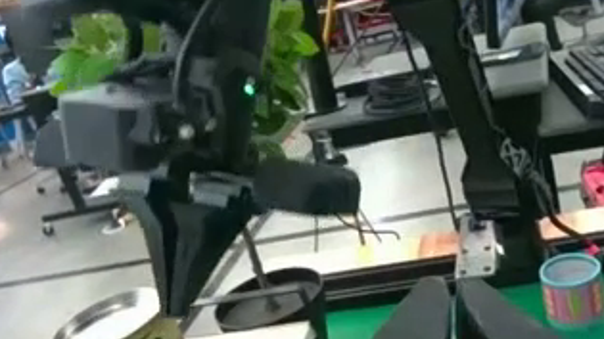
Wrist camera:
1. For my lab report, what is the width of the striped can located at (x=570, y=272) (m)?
0.058m
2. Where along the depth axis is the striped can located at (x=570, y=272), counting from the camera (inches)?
26.0in
